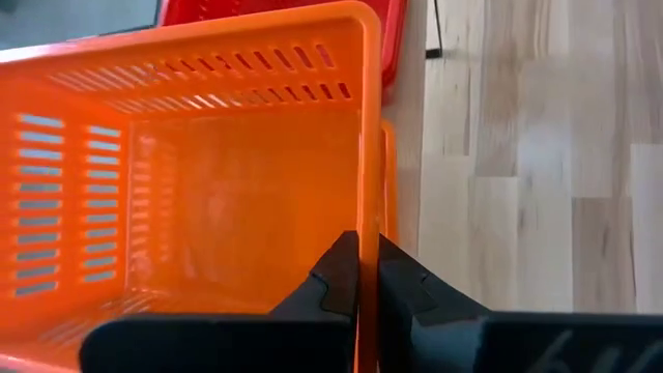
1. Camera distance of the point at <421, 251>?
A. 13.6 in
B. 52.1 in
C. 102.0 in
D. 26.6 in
A. 13.6 in
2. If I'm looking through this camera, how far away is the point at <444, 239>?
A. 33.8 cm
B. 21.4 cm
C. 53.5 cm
A. 33.8 cm
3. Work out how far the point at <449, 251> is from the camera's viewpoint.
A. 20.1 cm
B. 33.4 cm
B. 33.4 cm
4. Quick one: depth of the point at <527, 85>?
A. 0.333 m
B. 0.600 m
A. 0.333 m
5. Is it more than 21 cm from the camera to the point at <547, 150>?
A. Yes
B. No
A. Yes
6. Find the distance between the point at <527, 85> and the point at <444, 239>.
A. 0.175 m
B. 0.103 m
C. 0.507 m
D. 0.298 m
A. 0.175 m
